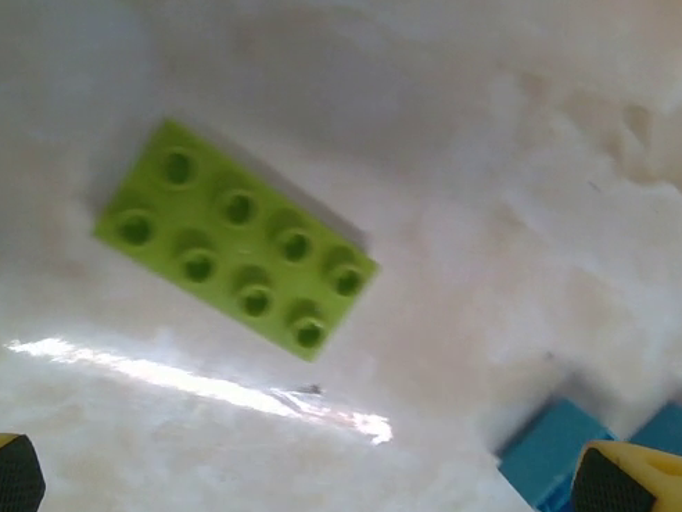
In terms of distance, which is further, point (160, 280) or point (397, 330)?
point (397, 330)

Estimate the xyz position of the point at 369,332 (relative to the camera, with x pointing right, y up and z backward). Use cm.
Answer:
(0.8, -2.2, -15.6)

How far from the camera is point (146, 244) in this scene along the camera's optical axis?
0.116 m

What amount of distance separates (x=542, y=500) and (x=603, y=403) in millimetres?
47

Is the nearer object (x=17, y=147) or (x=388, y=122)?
(x=17, y=147)

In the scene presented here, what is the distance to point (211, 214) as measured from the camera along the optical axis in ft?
0.402

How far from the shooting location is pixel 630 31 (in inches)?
6.06

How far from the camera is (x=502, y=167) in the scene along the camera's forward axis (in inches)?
6.05

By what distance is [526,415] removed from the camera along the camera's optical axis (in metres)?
0.182

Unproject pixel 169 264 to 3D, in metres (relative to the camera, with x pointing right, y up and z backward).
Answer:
(-0.039, -0.002, -0.122)

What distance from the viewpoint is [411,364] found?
6.41 inches

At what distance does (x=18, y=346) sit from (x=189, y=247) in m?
0.051

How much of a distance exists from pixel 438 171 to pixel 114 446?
11.4 centimetres

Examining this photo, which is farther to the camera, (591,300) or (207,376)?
(591,300)

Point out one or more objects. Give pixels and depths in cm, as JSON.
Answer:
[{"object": "flat lime green lego", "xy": [237, 236], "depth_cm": 12.6}]

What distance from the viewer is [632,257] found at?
0.578 feet

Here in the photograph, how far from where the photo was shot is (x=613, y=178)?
0.166 m

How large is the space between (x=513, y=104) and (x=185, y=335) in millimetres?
106
